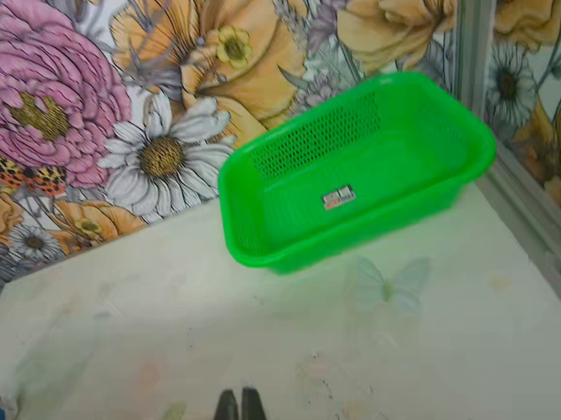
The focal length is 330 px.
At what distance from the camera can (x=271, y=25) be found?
514mm

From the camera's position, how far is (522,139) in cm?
54.7

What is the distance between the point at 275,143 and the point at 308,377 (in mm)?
375

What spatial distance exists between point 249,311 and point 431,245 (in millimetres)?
283

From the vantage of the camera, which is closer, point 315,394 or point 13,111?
point 315,394

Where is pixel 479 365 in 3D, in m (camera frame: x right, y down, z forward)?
(0.216, 0.162, 0.386)

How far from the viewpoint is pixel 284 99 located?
1.978ft

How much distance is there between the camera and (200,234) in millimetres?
659

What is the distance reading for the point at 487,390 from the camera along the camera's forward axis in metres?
0.370

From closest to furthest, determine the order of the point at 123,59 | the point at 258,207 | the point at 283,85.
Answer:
1. the point at 123,59
2. the point at 283,85
3. the point at 258,207

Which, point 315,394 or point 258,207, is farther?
point 258,207

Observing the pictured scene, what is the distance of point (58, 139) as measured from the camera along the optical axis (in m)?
0.590

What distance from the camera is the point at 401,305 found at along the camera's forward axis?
0.451m

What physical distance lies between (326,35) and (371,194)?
0.823 ft

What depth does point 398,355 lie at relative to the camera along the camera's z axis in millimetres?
415

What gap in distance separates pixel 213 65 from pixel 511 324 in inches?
20.83

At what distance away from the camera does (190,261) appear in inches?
24.53

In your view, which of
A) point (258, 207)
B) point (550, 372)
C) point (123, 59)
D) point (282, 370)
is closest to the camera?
point (550, 372)

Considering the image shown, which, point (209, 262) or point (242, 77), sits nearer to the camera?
point (242, 77)

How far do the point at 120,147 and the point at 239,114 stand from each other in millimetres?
248

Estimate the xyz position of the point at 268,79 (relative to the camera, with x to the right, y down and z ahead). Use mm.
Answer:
(-25, -211, 572)

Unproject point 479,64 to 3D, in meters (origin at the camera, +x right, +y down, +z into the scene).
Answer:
(0.313, -0.218, 0.576)

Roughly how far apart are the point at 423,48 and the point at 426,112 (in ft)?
0.359
